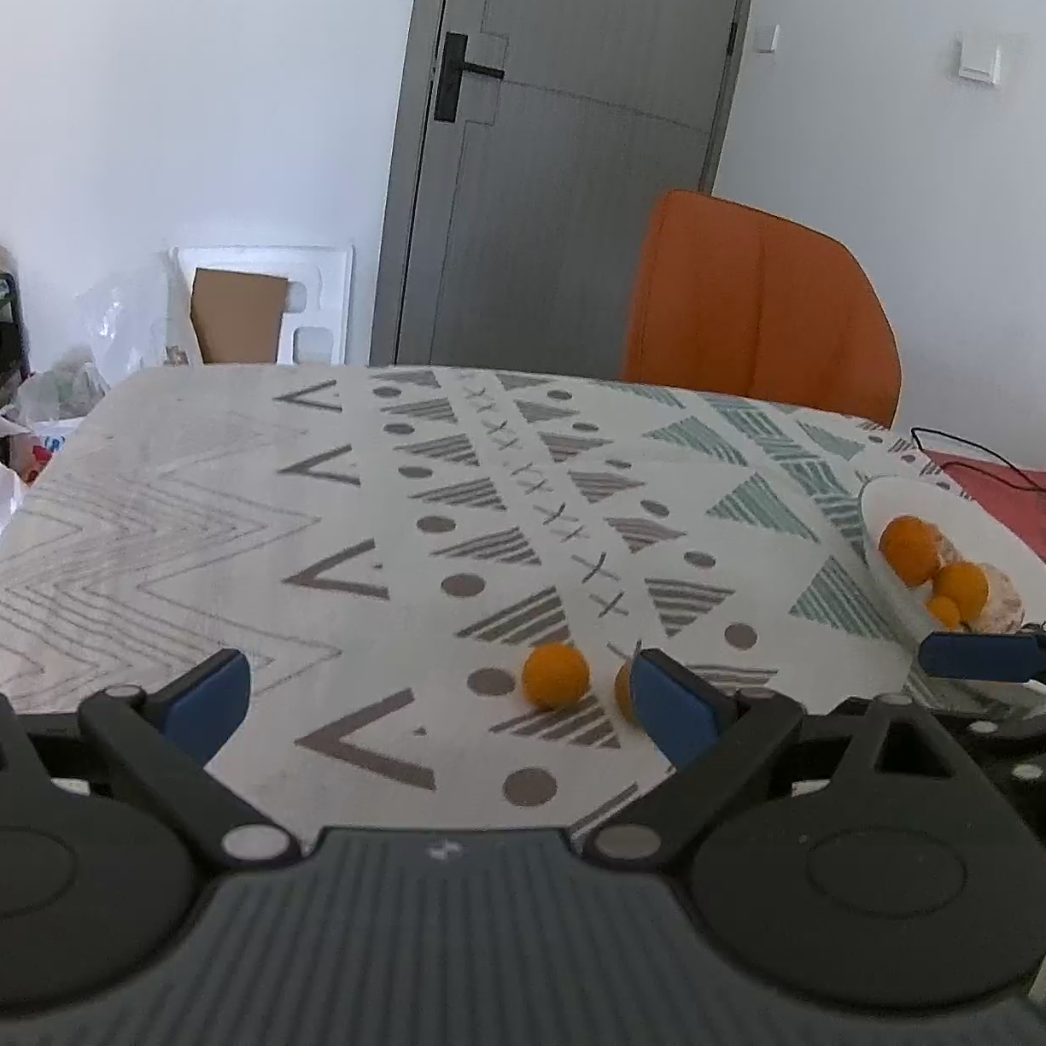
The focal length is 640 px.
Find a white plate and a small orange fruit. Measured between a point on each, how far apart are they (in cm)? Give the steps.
White plate: pixel (987, 542), depth ≈ 33.7 cm
Small orange fruit: pixel (556, 677), depth ≈ 22.1 cm
Difference across the image ≈ 35.7 cm
Depth difference = 33.7 − 22.1 = 11.6 cm
Distance = √(difference across the image² + depth difference²) = √(35.7² + 11.6²) = 37.5 cm
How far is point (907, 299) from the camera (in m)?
0.94
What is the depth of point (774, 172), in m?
1.27
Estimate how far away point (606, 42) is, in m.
1.27
